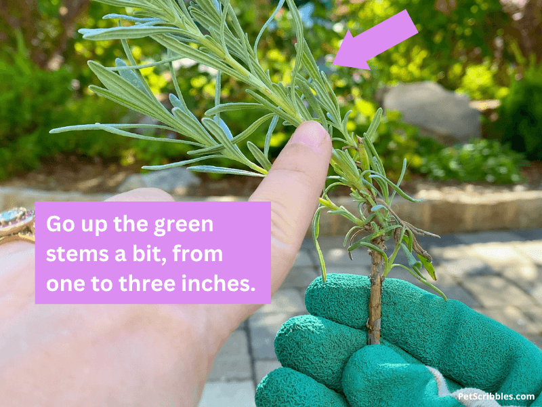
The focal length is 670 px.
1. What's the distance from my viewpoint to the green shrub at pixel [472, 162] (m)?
2.59 meters
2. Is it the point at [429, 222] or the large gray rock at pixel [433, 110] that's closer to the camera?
the point at [429, 222]
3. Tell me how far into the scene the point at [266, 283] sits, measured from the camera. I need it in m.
0.56 meters
